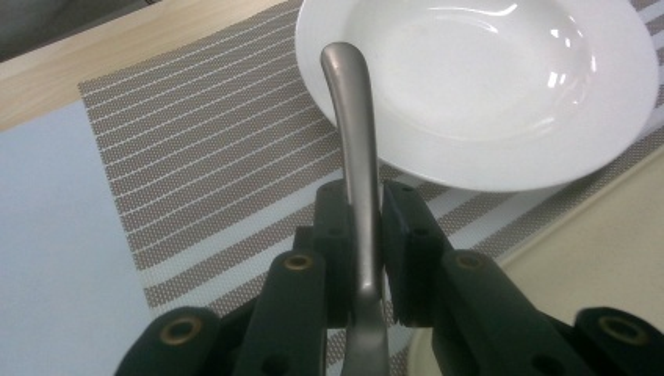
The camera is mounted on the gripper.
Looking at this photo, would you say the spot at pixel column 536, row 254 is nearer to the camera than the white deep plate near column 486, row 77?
yes
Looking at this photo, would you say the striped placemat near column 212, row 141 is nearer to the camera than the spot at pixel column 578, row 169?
no
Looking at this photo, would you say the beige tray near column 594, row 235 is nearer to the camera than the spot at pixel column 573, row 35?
yes
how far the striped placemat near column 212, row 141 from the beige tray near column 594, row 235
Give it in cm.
22.9 centimetres
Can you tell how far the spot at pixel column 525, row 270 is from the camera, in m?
0.176 metres
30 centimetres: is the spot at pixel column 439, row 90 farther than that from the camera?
no
